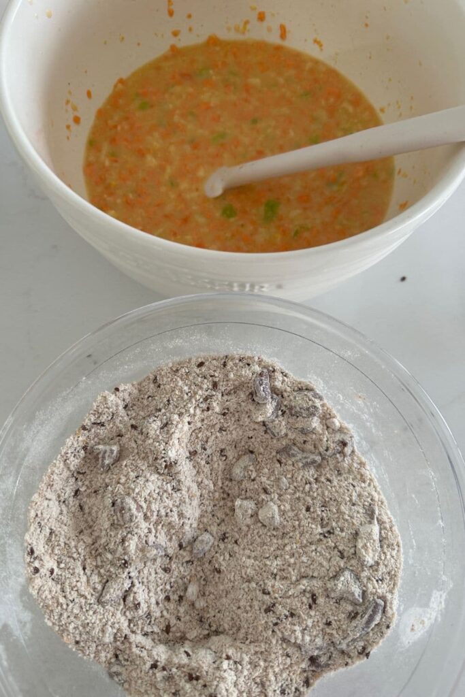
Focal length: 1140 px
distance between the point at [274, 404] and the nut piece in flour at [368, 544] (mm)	82
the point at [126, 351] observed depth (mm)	603
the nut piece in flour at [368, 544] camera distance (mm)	550
